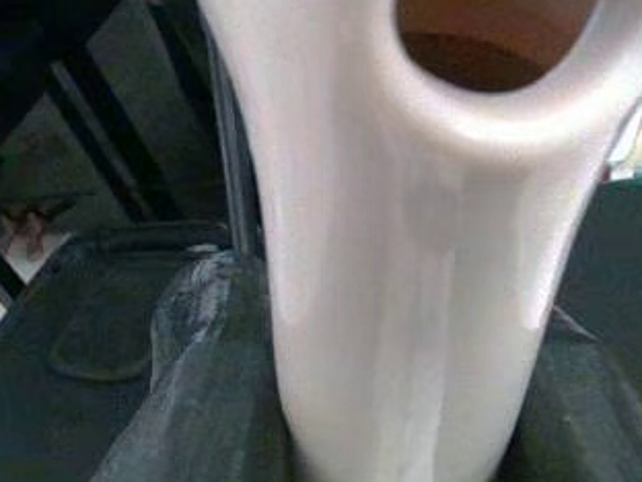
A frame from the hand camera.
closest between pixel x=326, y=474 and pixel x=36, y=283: Pixel x=326, y=474.
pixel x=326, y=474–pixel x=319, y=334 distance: 0.6 inches.
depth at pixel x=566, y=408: 2.6 inches.
